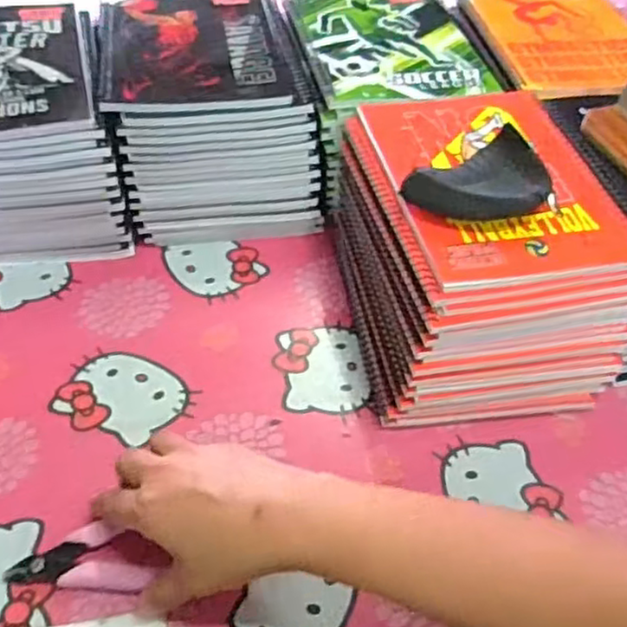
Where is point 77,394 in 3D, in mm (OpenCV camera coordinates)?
(-167, 57, 478)

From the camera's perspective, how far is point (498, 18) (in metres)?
0.640

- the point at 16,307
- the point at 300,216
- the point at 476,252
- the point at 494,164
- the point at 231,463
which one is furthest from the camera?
the point at 300,216

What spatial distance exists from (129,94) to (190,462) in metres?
0.300

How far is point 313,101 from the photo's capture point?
54.6 centimetres

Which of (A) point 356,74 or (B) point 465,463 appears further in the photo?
(A) point 356,74

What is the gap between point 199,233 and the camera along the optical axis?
0.585 meters

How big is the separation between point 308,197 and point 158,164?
0.416ft

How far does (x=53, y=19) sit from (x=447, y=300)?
438 mm

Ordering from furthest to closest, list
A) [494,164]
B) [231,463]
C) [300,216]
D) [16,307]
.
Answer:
[300,216] → [16,307] → [494,164] → [231,463]

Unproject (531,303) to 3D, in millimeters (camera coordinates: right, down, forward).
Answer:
(141, -6, 442)

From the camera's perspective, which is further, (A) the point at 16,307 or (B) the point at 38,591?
(A) the point at 16,307

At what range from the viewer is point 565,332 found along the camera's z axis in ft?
1.496

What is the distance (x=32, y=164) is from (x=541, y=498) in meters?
0.434

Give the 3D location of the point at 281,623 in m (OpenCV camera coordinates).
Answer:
(-0.019, 0.176, 0.388)

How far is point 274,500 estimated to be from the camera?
0.334m

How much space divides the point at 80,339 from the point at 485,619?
1.122ft

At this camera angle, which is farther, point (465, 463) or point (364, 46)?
point (364, 46)

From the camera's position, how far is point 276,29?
1.996 feet

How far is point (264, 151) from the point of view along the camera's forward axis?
55.4 cm

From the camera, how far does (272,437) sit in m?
0.466

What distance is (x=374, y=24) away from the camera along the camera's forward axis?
632 mm

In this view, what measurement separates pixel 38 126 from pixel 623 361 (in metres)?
0.458
